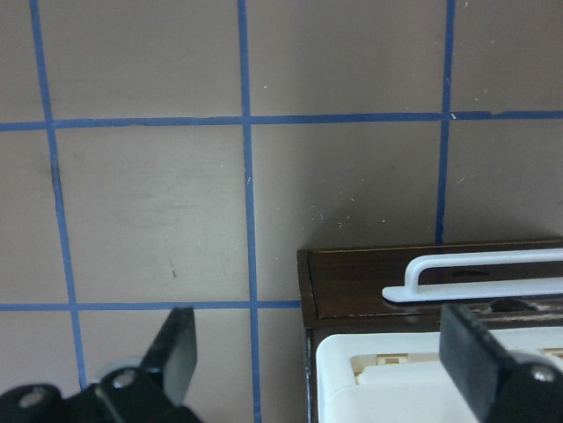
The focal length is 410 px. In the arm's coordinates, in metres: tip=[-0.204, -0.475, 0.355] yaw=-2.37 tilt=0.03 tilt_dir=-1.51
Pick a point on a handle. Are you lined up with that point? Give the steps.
Handle: pixel (493, 258)
Going straight down, the gripper lands at: (299, 188)
Gap right in the picture ~ 0.169 m
Gap up in the picture ~ -0.046 m
Picture right, in the arm's axes = (cos(yaw), sin(yaw)) = (cos(-2.37), sin(-2.37)) = (-0.717, -0.697)
Picture up, in the arm's axes = (-sin(yaw), cos(yaw)) = (0.697, -0.717)
Move = gap right * picture right + gap up * picture up = 0.169 * (-0.717, -0.697) + (-0.046) * (0.697, -0.717) = (-0.153, -0.085) m
Target = tip + move = (-0.204, -0.475) + (-0.153, -0.085) = (-0.357, -0.560) m
Distance to move = sqrt((-0.153)**2 + (-0.085)**2) = 0.175 m
Lined up (within 0.02 m)? 0.175 >= 0.02, so no
